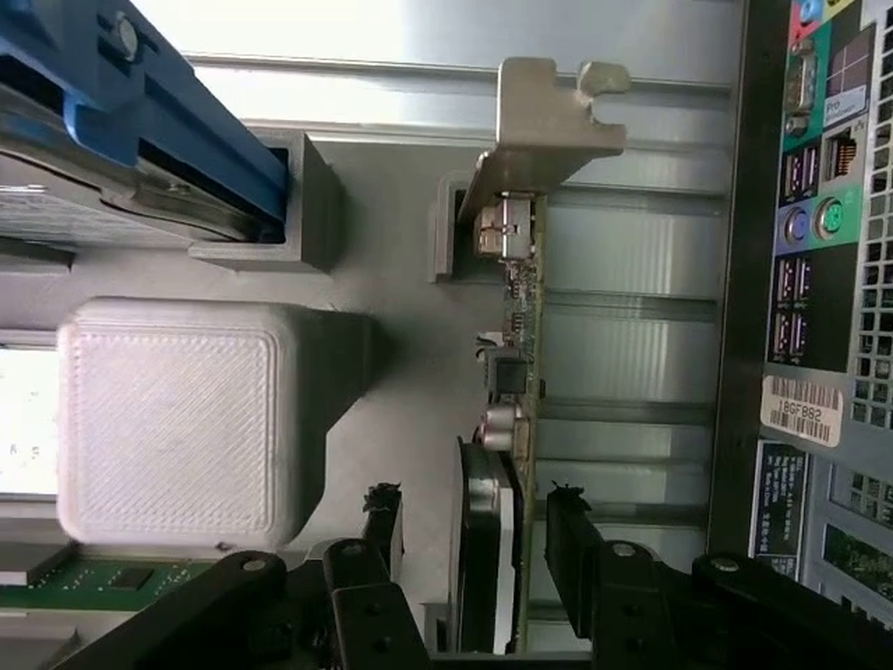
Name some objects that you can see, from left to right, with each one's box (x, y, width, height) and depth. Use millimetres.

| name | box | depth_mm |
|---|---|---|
| green circuit board | [0, 556, 212, 55] | 186 |
| white plastic box | [57, 299, 313, 251] | 59 |
| green circuit board | [504, 197, 43, 452] | 131 |

